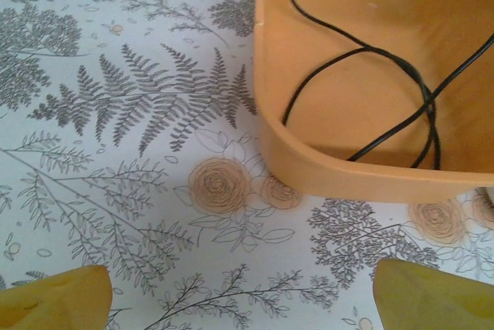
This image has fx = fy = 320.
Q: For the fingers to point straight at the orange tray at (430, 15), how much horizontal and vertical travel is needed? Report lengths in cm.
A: 16.3 centimeters to the right / 6.8 centimeters up
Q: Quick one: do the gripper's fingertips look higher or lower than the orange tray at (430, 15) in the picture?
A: lower
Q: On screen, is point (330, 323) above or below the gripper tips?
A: below
